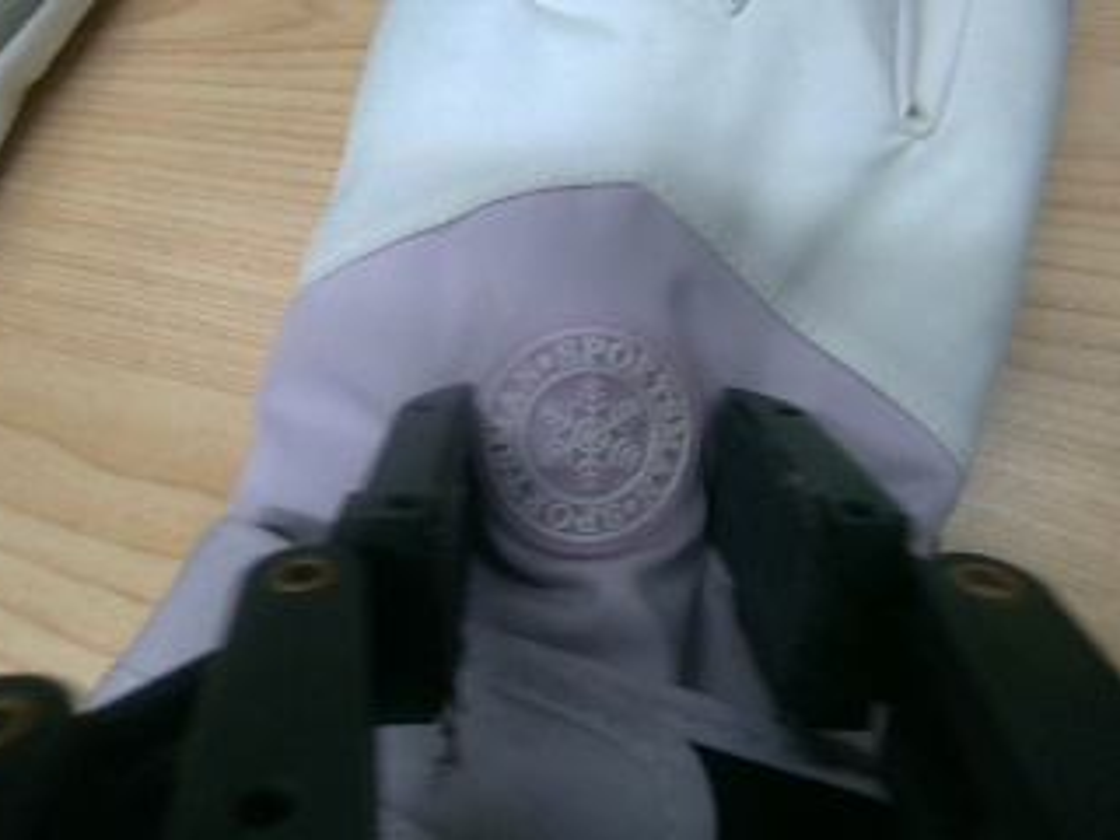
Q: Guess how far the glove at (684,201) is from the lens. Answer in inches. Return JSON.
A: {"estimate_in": 3.6}
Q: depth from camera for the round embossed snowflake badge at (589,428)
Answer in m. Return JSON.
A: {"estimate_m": 0.086}
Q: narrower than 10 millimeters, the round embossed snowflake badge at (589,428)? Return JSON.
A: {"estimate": false}
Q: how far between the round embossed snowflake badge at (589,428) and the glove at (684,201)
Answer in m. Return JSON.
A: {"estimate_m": 0.030}
